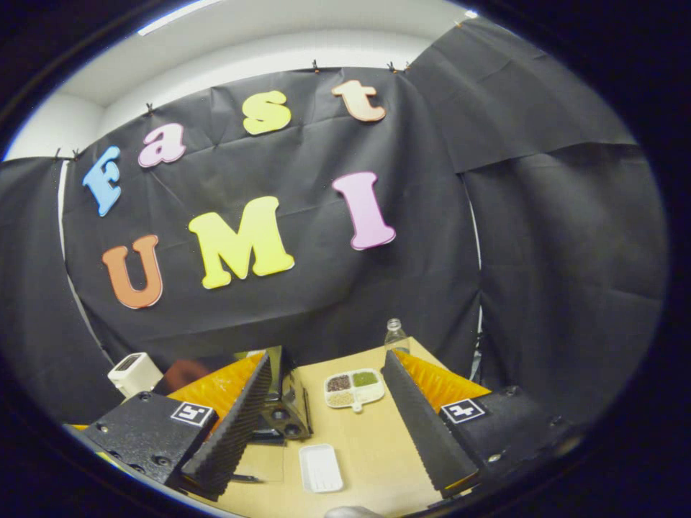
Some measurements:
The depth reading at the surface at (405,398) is 4 inches.
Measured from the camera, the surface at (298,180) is 31 inches away.
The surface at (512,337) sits 29 inches from the camera.
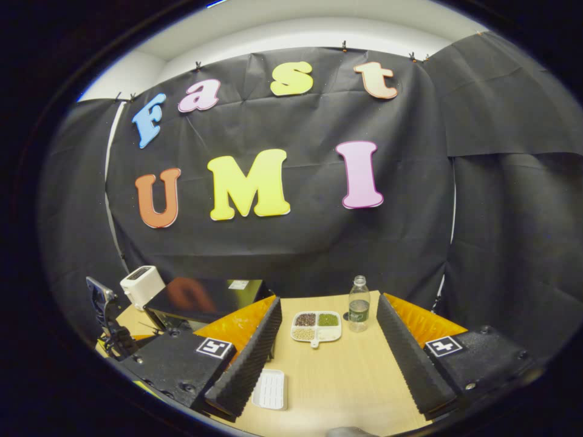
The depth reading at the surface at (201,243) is 33 inches.
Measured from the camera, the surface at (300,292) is 32 inches away.
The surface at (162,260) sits 34 inches from the camera.
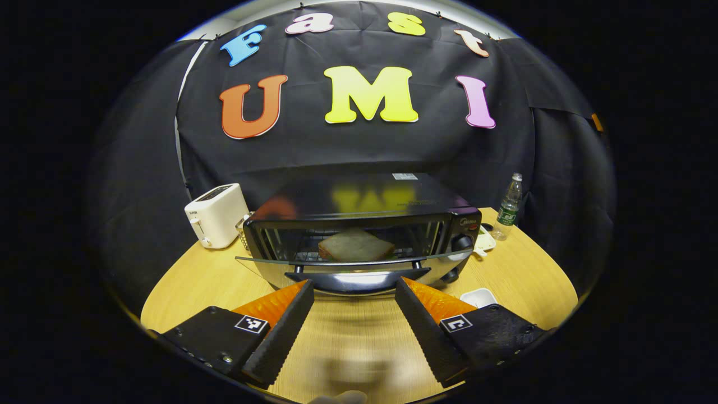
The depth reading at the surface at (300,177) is 23 inches.
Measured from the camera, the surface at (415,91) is 19 inches away.
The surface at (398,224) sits 8 inches from the camera.
